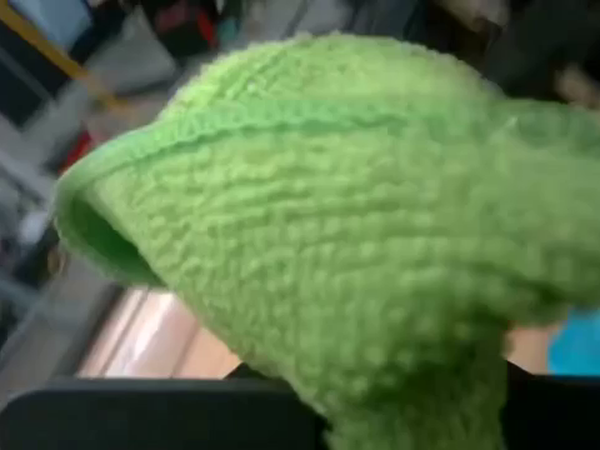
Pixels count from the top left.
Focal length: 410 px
[request] What's the depth of pixel column 4, row 328 in this frame?
(A) 299.9 cm
(B) 149.3 cm
(C) 211.6 cm
(D) 105.3 cm
[reply] C
[request] What's the depth of pixel column 273, row 228 in this frame?
(A) 6.7 cm
(B) 19.2 cm
(C) 11.3 cm
[reply] A
[request] What's the depth of pixel column 50, row 365 in this frame?
(A) 47.6 cm
(B) 70.1 cm
[reply] A
[request] What's the depth of pixel column 15, row 59 in this frame?
(A) 368.9 cm
(B) 675.7 cm
[reply] A
